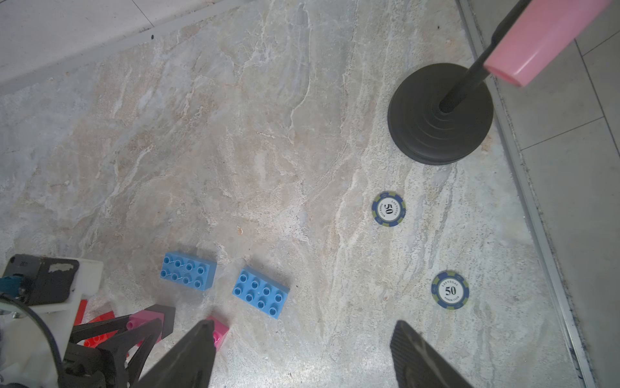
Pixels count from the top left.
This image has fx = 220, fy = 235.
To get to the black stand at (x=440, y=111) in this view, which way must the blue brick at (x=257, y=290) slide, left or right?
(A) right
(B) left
(A) right
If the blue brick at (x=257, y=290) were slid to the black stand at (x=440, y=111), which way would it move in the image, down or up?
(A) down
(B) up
(B) up
